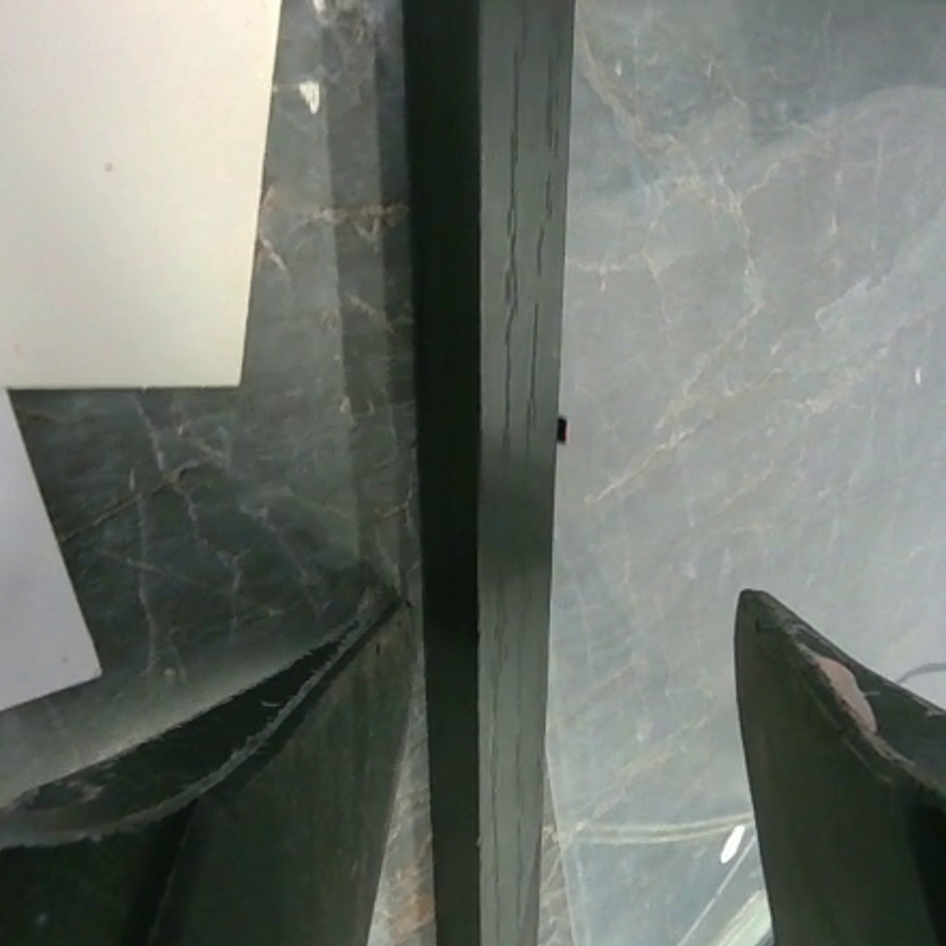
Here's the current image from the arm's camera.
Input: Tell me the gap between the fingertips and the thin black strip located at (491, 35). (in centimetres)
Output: 8 centimetres
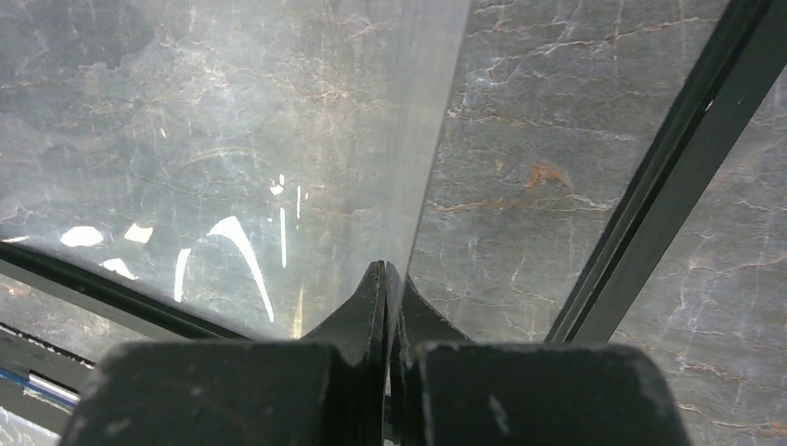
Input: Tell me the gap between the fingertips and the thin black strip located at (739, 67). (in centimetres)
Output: 16 centimetres
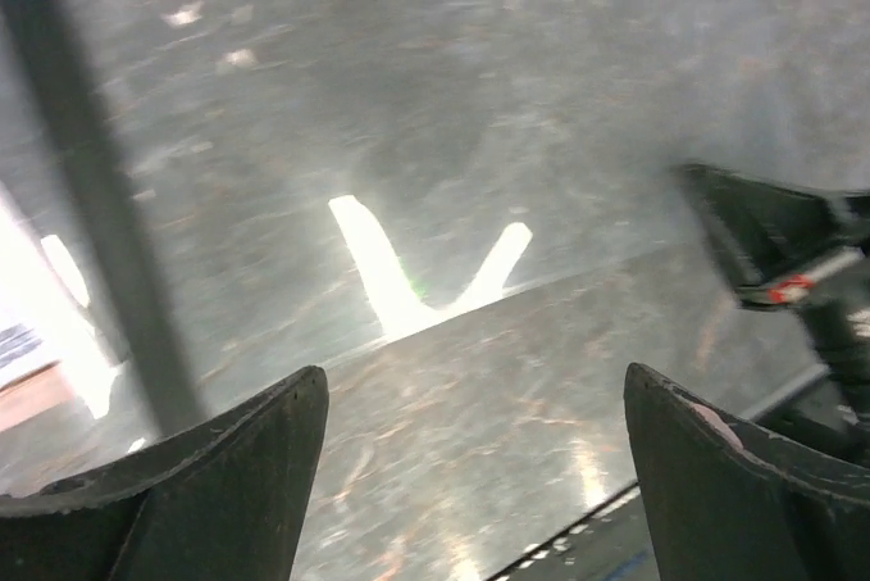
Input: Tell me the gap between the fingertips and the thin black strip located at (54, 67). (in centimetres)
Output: 20 centimetres
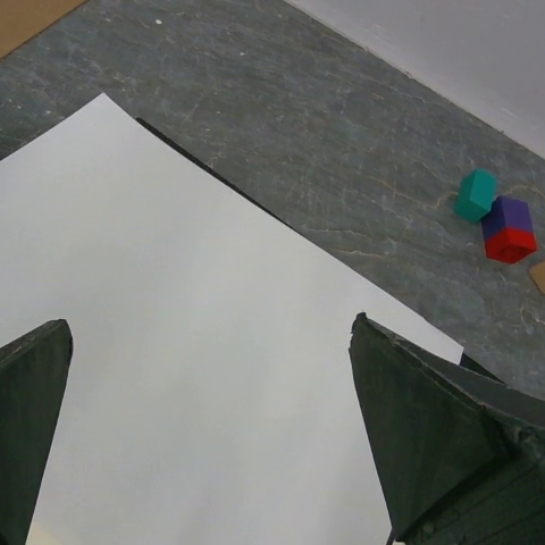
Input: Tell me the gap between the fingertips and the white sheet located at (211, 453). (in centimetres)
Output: 24 centimetres
